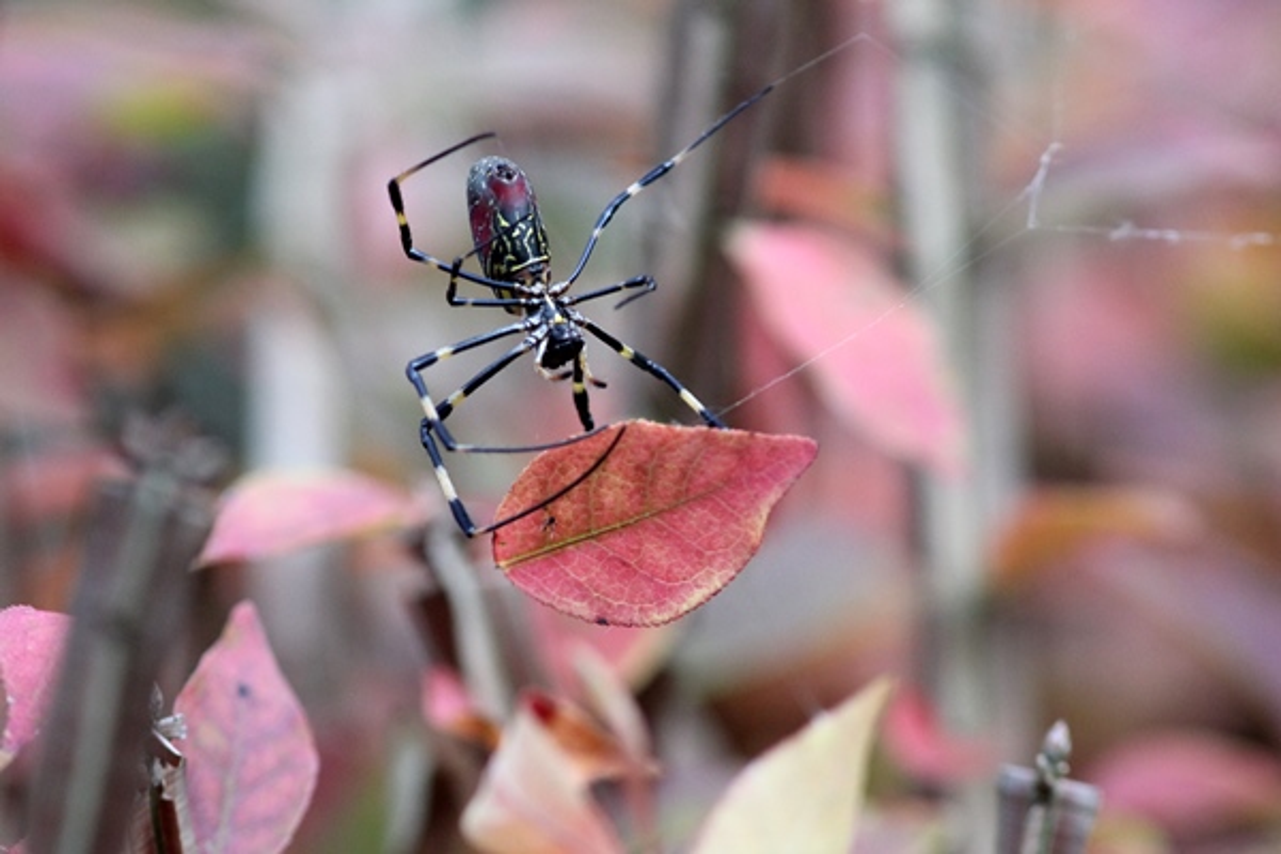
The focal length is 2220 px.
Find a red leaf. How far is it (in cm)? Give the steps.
Pixel: (643, 519)
Opposite edges: (502, 566), (810, 460)
Size in the image = √((810 − 502)² + (566 − 460)²) = 326 px
True size ≈ 3.3 cm
Depth = focal length × true size / size in the image = 2220 × 3.3 / 326 = 22.5 cm
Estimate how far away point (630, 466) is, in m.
0.225
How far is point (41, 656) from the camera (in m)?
0.211
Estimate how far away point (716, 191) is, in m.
0.335
